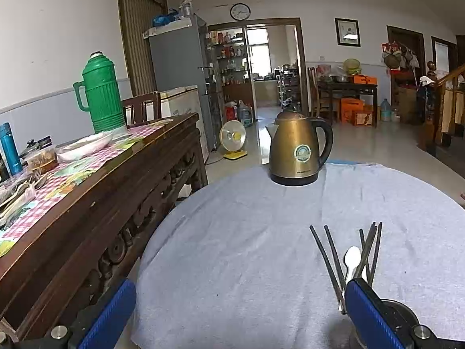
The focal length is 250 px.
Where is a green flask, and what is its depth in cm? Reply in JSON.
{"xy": [99, 79], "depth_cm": 71.2}
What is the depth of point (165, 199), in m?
0.738
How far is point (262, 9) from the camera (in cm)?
373.5
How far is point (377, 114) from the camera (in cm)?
408.2
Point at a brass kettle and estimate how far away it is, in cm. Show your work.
Location: (295, 158)
Endpoints: (300, 112), (300, 185)
Size in the image = 185 - 112 = 73 px
Physical size ≈ 22.1 cm
Distance from the camera = focal length · physical size / size in the image = 250 · 22.1 / 73 = 75.7 cm
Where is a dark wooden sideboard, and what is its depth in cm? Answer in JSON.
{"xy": [88, 242], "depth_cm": 40.1}
